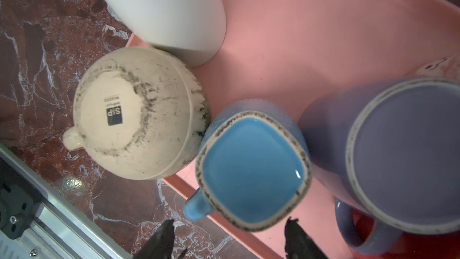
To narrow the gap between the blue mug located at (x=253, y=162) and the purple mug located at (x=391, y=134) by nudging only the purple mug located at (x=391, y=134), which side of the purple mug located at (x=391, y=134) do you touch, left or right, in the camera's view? right
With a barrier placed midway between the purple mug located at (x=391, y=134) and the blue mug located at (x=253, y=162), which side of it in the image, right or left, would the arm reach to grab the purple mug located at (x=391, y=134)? right
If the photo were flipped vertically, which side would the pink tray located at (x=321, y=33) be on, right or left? right
